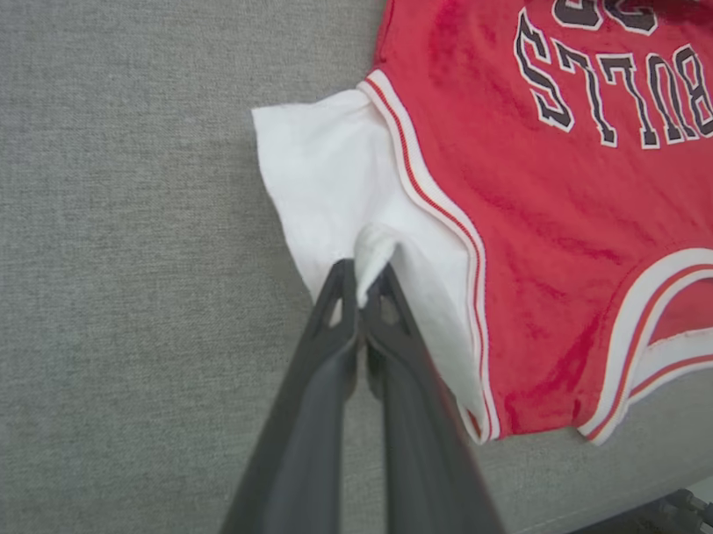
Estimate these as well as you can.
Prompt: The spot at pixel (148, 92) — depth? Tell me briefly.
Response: The spot at pixel (148, 92) is at a depth of 16.5 cm.

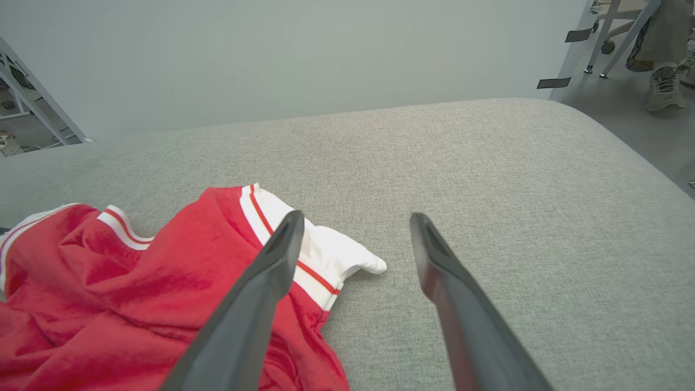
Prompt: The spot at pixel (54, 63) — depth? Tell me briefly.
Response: The spot at pixel (54, 63) is at a depth of 55.7 cm.

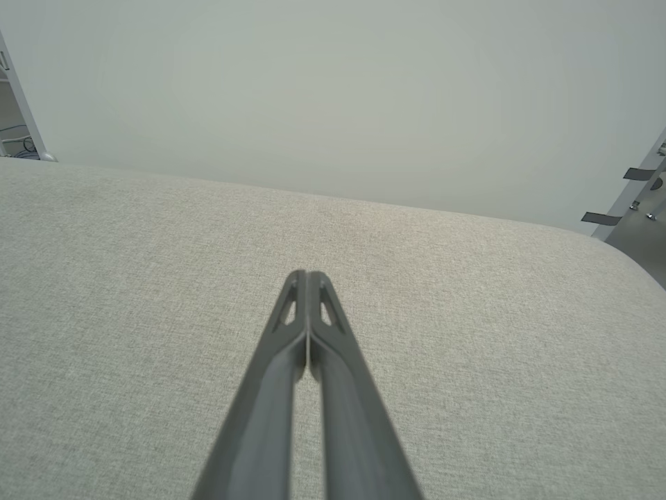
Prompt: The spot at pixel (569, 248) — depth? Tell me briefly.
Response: The spot at pixel (569, 248) is at a depth of 43.2 cm.

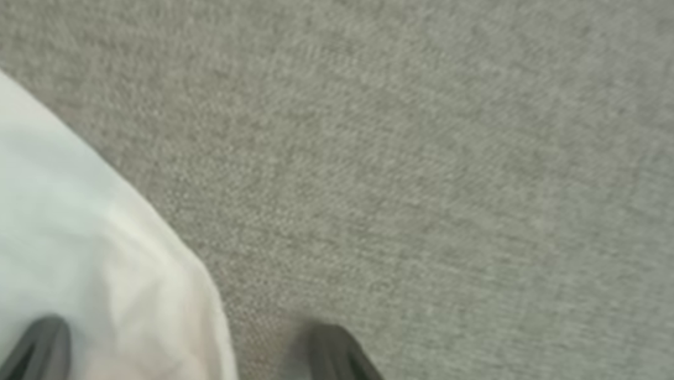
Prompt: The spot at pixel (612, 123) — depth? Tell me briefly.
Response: The spot at pixel (612, 123) is at a depth of 12.5 cm.

